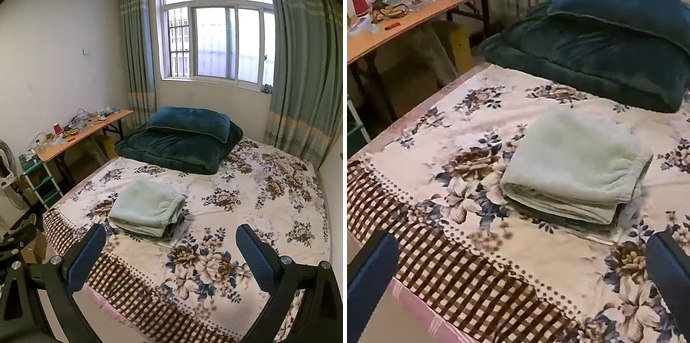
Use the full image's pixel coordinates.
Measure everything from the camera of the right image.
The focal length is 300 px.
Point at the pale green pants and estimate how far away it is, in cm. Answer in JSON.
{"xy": [574, 172], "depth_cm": 63.6}
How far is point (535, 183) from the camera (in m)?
0.641
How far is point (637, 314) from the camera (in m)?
0.573
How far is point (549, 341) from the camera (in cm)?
54.5
